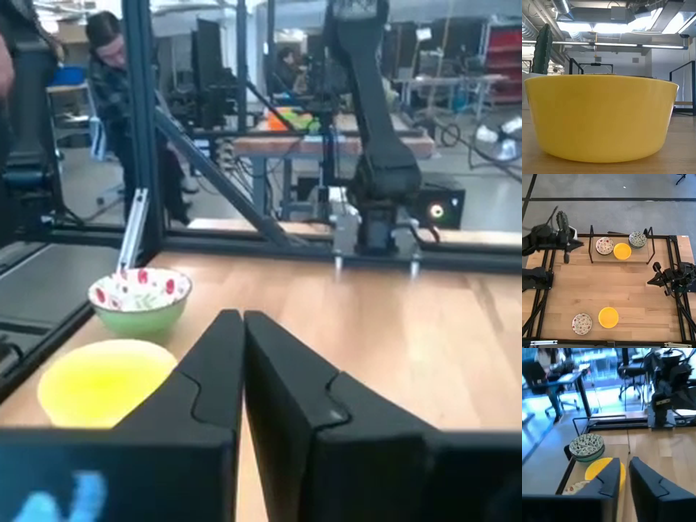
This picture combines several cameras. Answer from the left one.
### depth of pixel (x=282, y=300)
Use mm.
~682 millimetres

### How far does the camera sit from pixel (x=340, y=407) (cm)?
~6.4 centimetres

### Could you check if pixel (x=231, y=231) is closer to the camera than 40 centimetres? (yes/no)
no

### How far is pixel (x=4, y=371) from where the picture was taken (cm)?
~46.8 centimetres

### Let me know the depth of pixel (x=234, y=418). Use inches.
~2.4 inches

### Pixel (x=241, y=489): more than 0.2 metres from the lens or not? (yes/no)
yes

